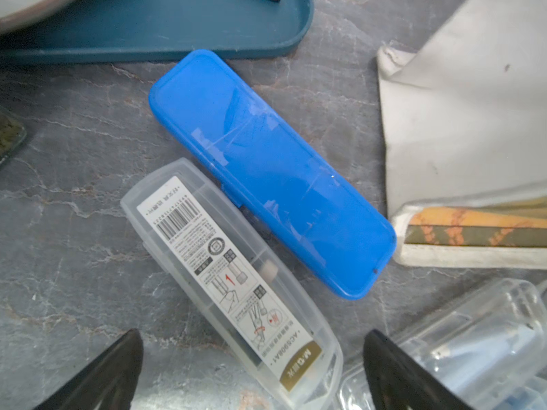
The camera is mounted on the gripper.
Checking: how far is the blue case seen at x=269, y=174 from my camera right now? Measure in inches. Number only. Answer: 5.0
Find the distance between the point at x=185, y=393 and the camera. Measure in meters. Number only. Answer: 0.113
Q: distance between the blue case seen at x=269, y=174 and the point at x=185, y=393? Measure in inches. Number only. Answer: 4.6
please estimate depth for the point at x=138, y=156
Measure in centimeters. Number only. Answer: 12.8
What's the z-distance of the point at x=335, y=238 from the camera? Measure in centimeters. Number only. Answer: 13.0
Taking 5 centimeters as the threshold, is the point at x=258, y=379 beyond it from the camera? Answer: Yes
